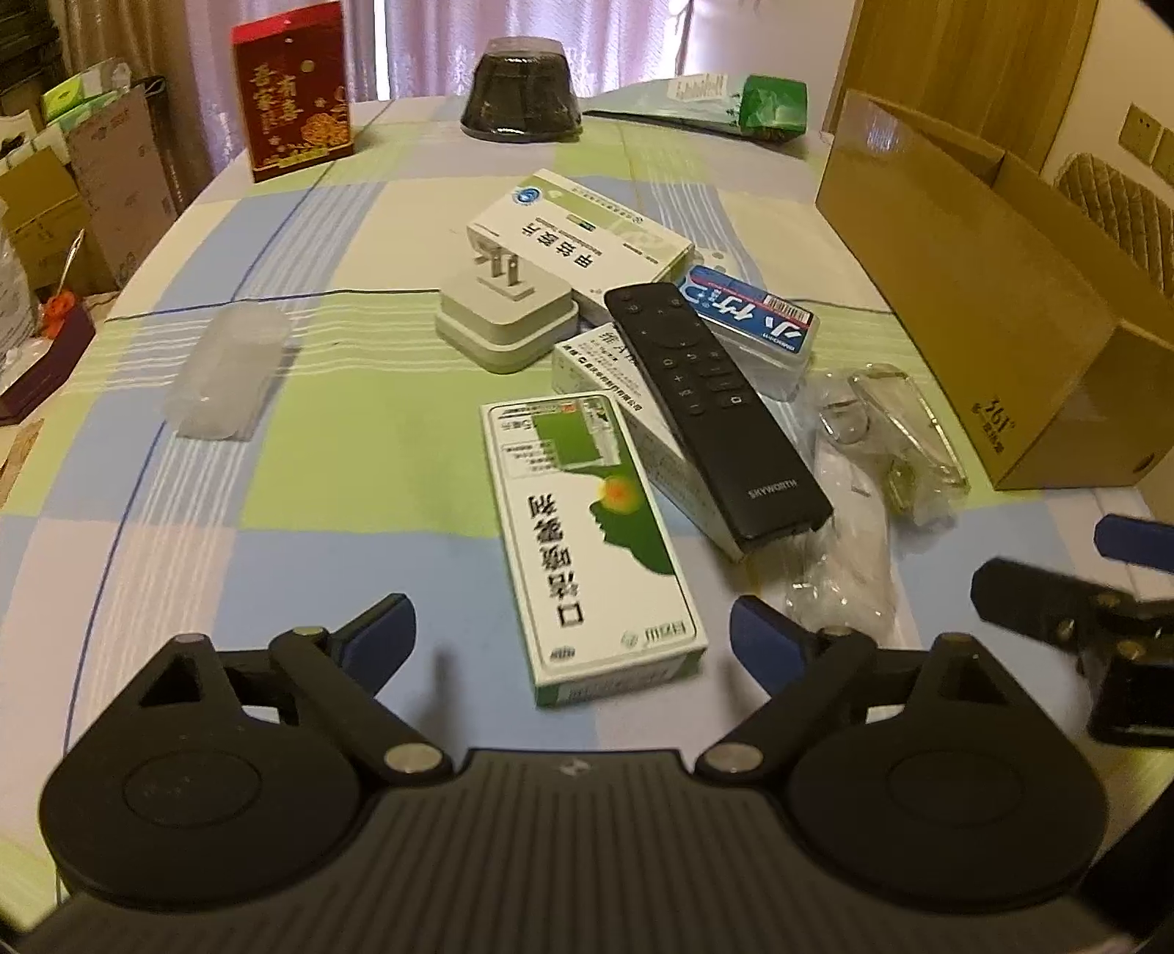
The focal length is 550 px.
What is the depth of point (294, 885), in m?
0.036
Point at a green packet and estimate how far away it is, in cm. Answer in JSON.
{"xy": [770, 102], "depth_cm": 49.6}
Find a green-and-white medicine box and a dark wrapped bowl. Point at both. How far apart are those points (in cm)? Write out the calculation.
Green-and-white medicine box: pixel (595, 537), depth ≈ 18.0 cm
Dark wrapped bowl: pixel (519, 88), depth ≈ 43.6 cm
Difference in the image plane ≈ 39.5 cm
Depth difference = 43.6 - 18.0 = 25.6 cm
Total distance = √(difference in the image plane² + depth difference²) = √(39.5² + 25.6²) = 47.1 cm
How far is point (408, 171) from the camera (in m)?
0.418
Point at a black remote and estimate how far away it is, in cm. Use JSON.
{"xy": [712, 412], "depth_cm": 20.6}
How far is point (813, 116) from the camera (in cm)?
64.5
